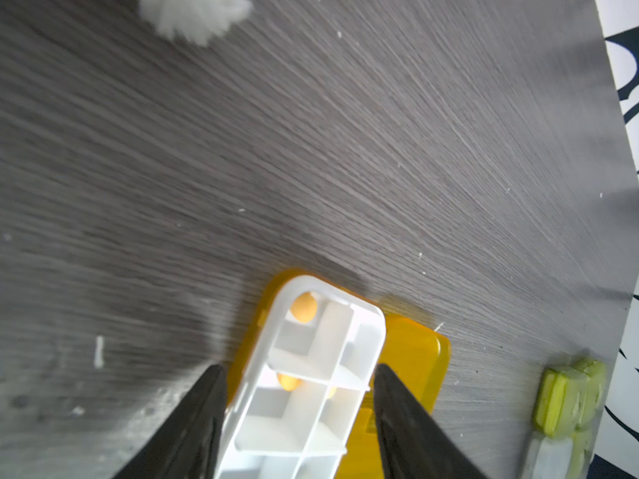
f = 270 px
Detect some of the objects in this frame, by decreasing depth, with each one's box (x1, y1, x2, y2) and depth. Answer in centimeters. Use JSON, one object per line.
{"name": "yellow green plastic container", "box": [533, 366, 589, 439], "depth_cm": 29.5}
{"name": "white yellow pill organizer", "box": [215, 275, 386, 479], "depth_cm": 9.5}

